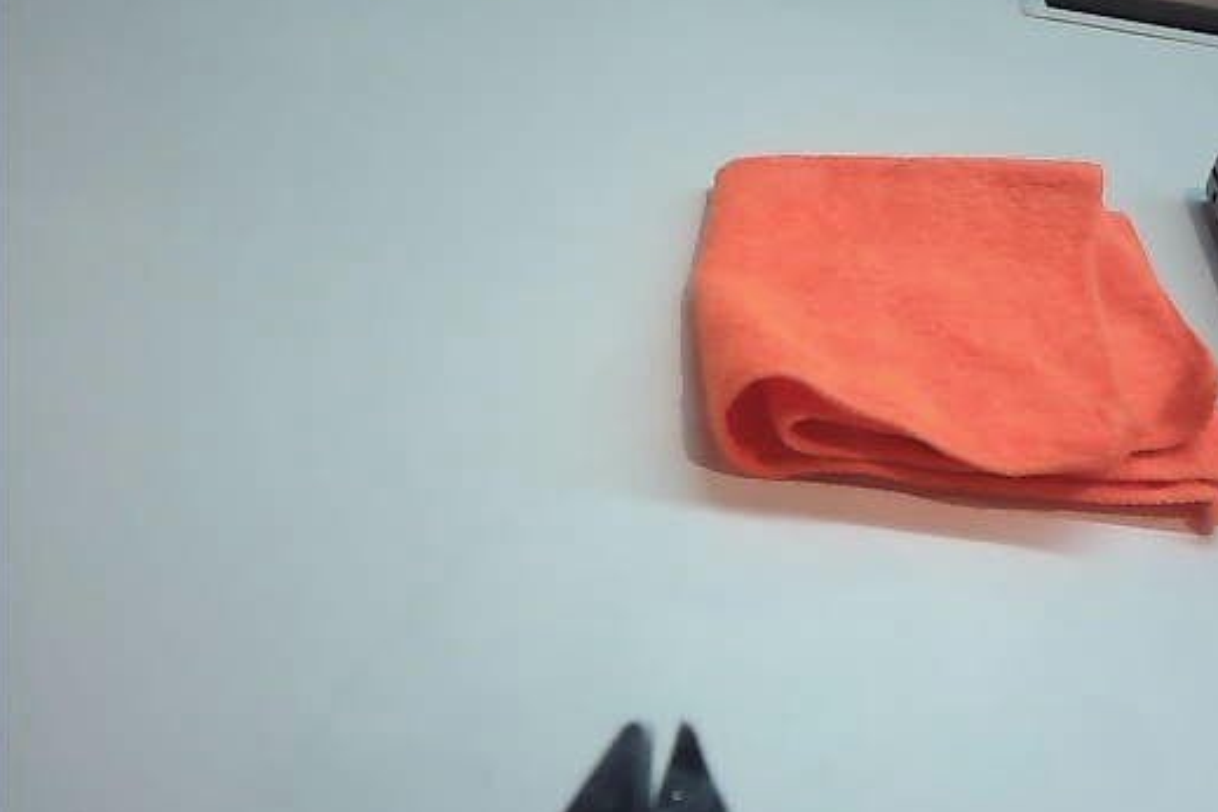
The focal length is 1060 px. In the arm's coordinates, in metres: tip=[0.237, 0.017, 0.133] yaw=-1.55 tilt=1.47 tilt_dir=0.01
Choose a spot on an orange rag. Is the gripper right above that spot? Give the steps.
Orange rag: at (923, 325)
Where the gripper would land: below the picture
Gap right in the picture ≈ 0.067 m
Gap up in the picture ≈ 0.222 m
Picture right, in the arm's axes = (cos(yaw), sin(yaw)) = (cos(-1.55), sin(-1.55)) = (0.021, -1.000)
Picture up, in the arm's axes = (-sin(yaw), cos(yaw)) = (1.000, 0.021)
Move = gap right * picture right + gap up * picture up = 0.067 * (0.021, -1.000) + 0.222 * (1.000, 0.021) = (0.223, -0.062) m
New position = tip + move = (0.237, 0.017) + (0.223, -0.062) = (0.460, -0.045) m
Distance to move = sqrt(0.223^2 + (-0.062)^2) = 0.231 m
Lined up (within 0.02 m)? 0.231 >= 0.02, so no
